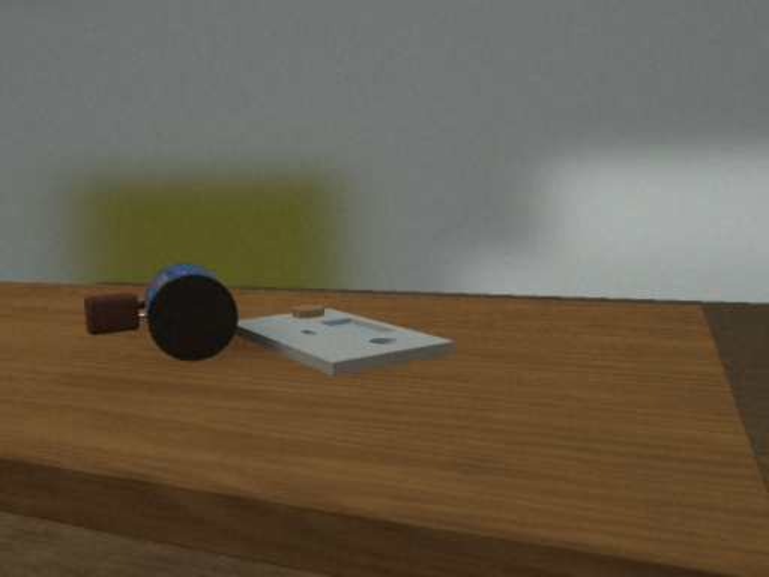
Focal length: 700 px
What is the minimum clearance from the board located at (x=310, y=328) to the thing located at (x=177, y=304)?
1.1 cm
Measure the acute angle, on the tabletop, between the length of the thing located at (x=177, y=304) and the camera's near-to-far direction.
20 degrees
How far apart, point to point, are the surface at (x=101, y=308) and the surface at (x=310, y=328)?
18.7 cm
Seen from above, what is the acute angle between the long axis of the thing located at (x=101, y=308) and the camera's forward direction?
58 degrees
